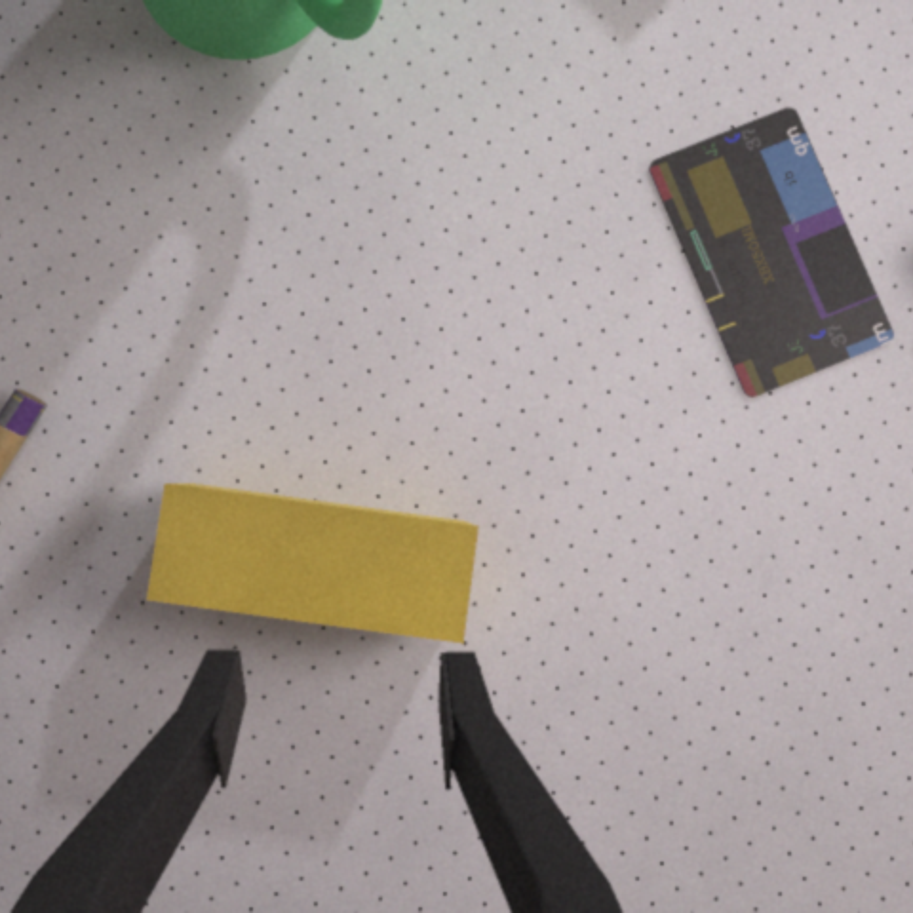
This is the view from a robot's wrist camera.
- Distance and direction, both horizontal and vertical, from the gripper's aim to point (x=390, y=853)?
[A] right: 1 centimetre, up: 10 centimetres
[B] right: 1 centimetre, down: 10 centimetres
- B
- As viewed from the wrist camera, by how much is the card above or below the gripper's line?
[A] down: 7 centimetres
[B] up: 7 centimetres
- B
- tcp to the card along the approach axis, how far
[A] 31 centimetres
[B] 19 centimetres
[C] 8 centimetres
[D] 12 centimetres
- D
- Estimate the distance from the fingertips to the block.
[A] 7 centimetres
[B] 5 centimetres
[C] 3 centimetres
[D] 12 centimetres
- B
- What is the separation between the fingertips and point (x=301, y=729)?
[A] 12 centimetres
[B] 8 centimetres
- B
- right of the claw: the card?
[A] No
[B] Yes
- B
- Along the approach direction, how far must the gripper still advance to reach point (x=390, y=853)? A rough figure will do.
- 2 centimetres
